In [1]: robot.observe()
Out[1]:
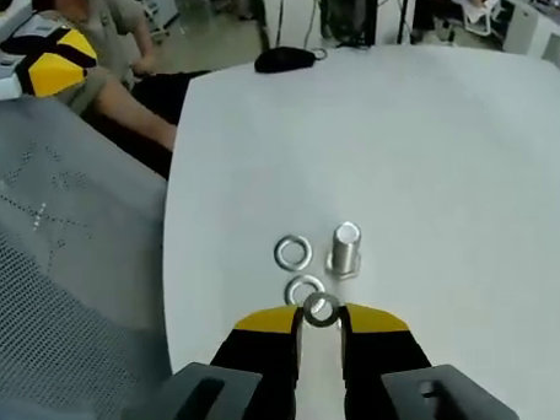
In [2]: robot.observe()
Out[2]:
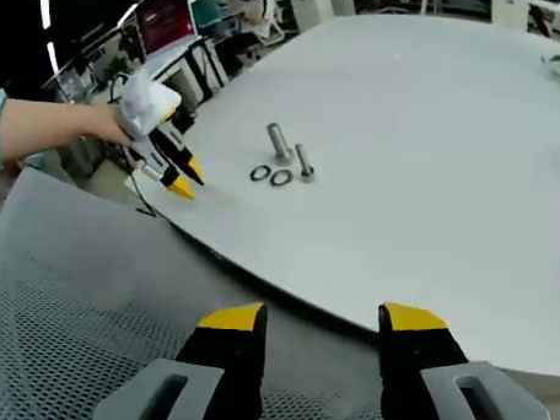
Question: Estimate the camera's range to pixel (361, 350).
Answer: 209 mm

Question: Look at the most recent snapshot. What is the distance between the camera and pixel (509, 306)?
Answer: 166 mm

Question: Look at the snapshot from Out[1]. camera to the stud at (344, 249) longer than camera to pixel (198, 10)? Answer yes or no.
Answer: No

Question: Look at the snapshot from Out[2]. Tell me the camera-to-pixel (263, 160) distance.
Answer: 429 mm

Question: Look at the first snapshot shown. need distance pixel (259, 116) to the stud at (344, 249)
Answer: 253 mm

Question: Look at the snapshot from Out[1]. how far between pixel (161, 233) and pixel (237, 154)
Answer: 136 mm

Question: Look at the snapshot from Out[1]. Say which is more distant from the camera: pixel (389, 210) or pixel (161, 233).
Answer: Pixel (161, 233)

